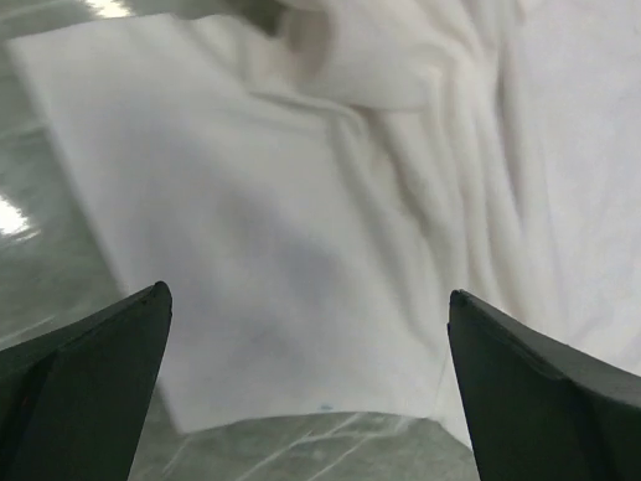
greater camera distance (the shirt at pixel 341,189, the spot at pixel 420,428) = The spot at pixel 420,428.
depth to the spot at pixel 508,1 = 0.240 m.
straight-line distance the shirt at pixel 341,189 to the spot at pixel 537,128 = 0.123 m.
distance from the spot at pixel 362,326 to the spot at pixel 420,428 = 0.088 m.
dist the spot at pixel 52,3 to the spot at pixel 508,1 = 0.204 m.
